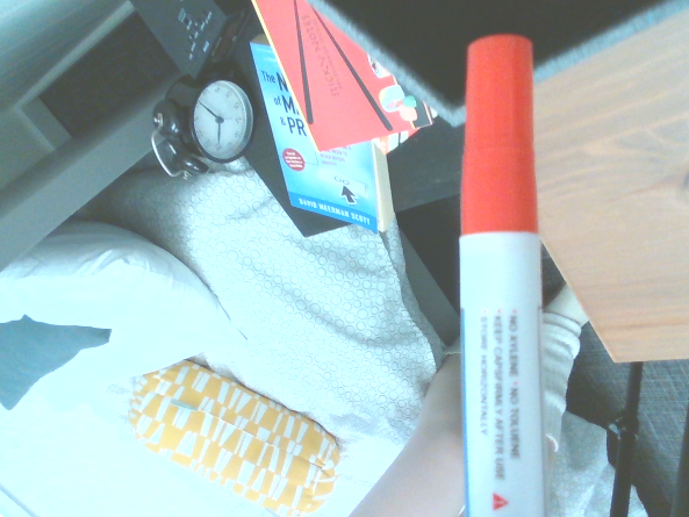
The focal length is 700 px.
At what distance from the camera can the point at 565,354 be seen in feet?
4.664

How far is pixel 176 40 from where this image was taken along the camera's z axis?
77.2cm

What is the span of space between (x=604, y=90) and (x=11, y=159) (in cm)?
190.3

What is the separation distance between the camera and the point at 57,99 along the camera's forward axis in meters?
1.928

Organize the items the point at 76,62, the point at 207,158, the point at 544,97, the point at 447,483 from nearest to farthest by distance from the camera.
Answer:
the point at 544,97
the point at 207,158
the point at 447,483
the point at 76,62

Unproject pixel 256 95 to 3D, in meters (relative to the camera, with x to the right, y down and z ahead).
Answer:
(-0.100, -0.184, 0.796)

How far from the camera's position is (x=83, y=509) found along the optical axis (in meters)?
1.822

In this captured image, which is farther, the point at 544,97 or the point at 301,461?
the point at 301,461

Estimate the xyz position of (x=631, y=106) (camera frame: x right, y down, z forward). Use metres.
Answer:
(0.118, -0.063, 0.293)

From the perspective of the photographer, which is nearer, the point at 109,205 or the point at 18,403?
the point at 109,205

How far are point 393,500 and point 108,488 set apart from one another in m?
1.129

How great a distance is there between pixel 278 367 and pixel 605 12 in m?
1.098

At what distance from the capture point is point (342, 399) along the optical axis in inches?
48.08

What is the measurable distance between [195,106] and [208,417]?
107.0 centimetres

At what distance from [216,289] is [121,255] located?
204mm

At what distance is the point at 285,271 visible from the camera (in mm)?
1076

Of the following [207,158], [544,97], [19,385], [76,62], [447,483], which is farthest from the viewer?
[76,62]

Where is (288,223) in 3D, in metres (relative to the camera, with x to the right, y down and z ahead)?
(-0.082, -0.051, 1.029)

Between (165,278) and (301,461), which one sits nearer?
(165,278)

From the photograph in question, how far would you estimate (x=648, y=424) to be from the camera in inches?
61.68

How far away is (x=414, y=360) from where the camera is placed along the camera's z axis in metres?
1.135

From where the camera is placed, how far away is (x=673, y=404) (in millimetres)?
1487

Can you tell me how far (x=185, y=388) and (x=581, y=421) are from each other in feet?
2.968
